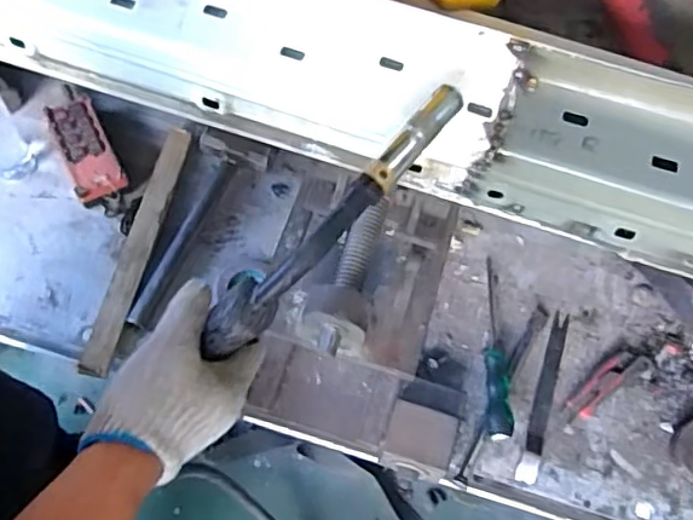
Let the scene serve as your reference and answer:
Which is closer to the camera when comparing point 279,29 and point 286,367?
point 279,29

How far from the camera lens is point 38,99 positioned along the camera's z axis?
106.8 centimetres

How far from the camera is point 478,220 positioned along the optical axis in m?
1.029

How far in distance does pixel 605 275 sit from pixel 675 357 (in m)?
0.144

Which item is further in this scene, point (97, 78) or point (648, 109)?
point (97, 78)

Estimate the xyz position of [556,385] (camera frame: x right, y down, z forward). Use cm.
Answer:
(27.7, 16.5, 93.7)

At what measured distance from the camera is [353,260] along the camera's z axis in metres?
0.667

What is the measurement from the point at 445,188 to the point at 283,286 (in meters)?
0.213

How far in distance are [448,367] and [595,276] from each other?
0.859 ft

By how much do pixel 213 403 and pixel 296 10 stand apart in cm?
31.5

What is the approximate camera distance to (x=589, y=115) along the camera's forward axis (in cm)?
55.4

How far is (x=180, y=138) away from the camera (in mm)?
1053

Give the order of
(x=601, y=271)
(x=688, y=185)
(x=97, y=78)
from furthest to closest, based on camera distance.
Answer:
(x=601, y=271) > (x=97, y=78) > (x=688, y=185)

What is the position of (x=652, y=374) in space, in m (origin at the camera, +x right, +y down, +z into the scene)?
(0.410, 0.153, 0.953)

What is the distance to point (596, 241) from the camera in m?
0.624

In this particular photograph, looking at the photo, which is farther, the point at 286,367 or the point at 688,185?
the point at 286,367

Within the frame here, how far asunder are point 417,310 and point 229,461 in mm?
795

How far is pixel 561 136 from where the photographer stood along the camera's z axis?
21.80 inches

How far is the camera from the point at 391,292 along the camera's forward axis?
0.716 meters

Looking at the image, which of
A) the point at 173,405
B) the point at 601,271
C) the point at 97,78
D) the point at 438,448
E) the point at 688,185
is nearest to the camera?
the point at 173,405

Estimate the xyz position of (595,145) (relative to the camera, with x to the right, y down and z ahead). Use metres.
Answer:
(0.193, -0.089, 0.551)

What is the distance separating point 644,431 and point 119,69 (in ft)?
2.504

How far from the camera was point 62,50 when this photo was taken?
0.622 m
